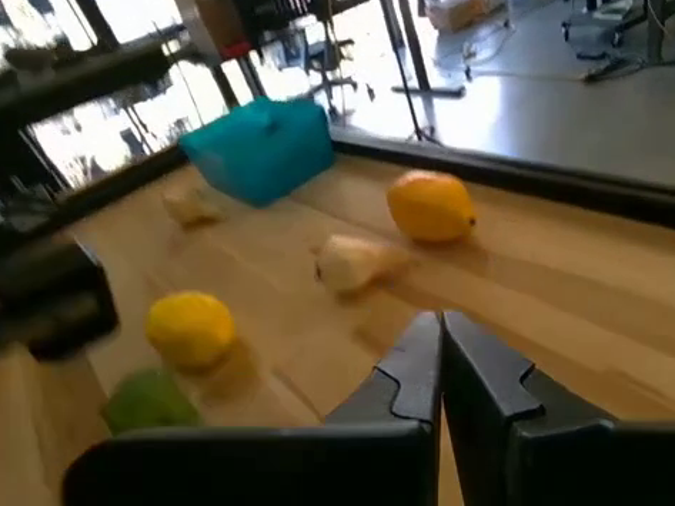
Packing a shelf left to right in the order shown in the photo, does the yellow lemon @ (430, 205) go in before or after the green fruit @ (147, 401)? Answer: After.
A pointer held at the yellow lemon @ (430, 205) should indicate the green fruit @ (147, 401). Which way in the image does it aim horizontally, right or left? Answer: Left.
